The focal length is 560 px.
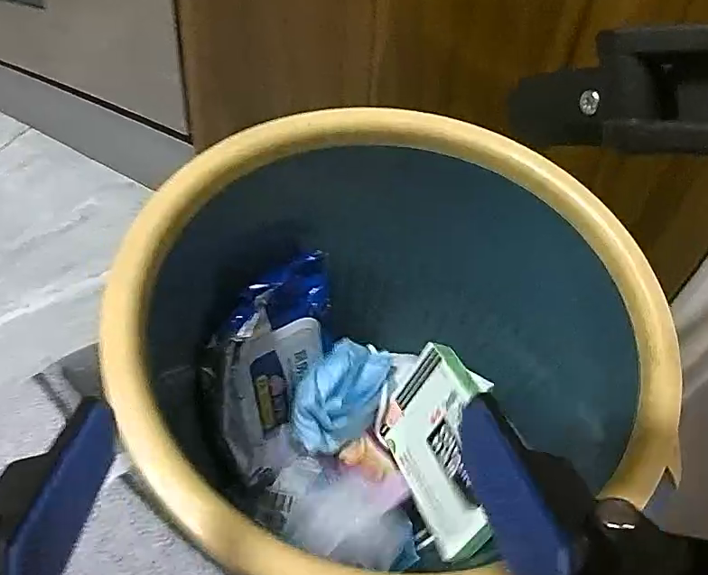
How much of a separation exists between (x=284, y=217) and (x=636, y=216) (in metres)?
0.23

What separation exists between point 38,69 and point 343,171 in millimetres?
486

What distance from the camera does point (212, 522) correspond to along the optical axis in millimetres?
164

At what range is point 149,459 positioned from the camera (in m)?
0.17

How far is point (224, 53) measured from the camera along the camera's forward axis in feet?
1.35

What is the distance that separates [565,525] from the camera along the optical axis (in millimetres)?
78

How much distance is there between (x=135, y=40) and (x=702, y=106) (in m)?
0.49

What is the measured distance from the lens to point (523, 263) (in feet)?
1.08

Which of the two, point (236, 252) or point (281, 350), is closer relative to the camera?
point (236, 252)

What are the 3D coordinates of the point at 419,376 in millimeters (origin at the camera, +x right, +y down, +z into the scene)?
(45, 60, 372)

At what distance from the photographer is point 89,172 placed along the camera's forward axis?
0.63 metres

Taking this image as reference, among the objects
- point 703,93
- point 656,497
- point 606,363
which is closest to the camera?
point 703,93

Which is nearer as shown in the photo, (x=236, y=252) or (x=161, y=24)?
(x=236, y=252)

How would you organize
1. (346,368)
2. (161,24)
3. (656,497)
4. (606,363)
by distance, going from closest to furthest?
(656,497) < (606,363) < (346,368) < (161,24)

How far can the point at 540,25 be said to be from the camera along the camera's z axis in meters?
0.28

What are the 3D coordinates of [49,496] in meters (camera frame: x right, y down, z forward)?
(-0.049, 0.035, 0.076)

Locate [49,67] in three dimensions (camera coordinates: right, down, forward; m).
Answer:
(-0.353, -0.261, 0.545)

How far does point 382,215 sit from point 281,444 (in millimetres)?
162

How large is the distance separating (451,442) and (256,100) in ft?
0.99

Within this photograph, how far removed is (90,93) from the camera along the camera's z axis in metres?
0.54

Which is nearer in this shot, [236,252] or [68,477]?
[68,477]

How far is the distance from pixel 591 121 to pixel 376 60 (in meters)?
0.27

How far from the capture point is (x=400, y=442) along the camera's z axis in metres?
0.35
